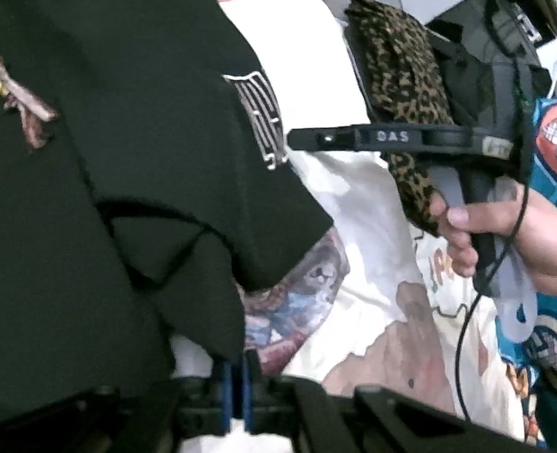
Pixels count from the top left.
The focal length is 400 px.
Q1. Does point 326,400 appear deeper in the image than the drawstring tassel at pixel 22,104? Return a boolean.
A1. False

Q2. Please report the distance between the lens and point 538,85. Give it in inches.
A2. 25.5 in

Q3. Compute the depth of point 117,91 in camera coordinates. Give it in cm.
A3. 23.5 cm

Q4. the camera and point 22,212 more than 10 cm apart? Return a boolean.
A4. True

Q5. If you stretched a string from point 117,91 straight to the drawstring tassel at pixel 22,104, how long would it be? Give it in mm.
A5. 68 mm

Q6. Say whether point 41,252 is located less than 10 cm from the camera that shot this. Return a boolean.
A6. False

